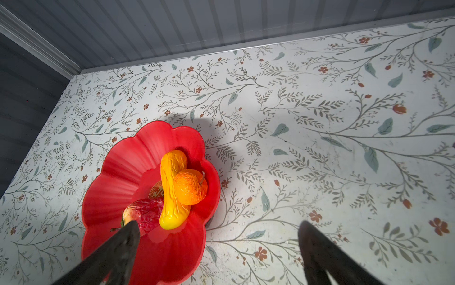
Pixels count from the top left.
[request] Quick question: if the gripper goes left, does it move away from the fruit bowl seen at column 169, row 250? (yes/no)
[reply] No
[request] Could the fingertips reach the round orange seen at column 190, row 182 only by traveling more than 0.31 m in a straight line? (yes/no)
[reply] No
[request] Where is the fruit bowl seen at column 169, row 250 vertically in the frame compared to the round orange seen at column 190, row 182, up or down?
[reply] Down
